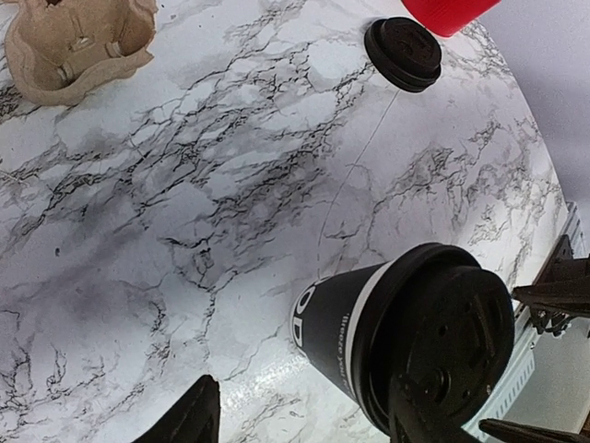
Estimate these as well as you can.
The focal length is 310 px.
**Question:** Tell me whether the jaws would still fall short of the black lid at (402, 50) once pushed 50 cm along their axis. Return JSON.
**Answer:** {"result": false}

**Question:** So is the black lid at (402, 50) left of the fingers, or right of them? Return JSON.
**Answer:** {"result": "right"}

